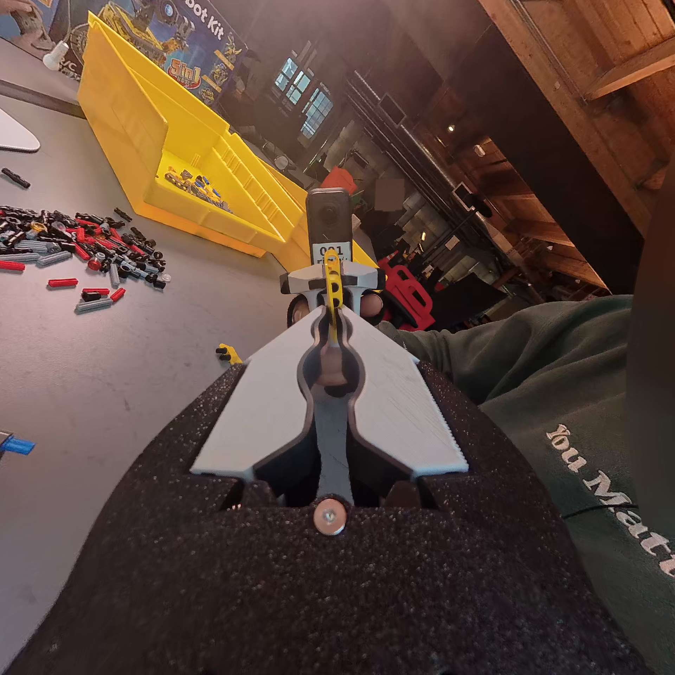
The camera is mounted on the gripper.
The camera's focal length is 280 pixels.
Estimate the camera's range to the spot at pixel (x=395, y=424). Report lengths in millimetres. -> ~75 mm
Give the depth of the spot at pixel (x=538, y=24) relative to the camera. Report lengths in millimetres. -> ~2708 mm
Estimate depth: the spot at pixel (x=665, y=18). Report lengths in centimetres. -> ~218.4 cm
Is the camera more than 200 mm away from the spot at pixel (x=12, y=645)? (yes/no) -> no
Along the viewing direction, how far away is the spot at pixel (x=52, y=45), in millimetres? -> ~400 mm
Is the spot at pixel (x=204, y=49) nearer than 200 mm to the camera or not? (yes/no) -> no
